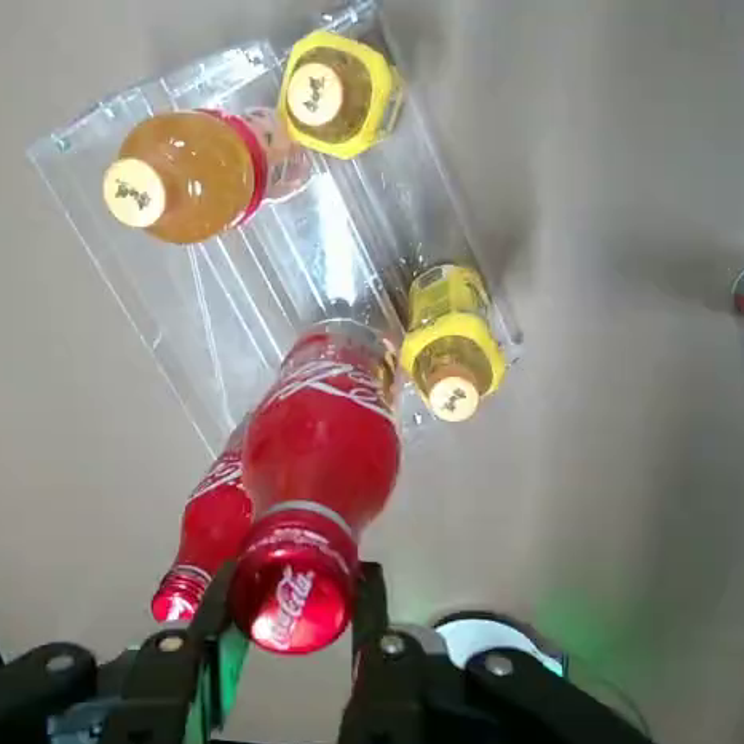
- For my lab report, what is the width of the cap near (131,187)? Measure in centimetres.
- 2.9 centimetres.
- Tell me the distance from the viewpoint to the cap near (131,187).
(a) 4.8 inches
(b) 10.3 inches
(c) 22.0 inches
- (b) 10.3 inches
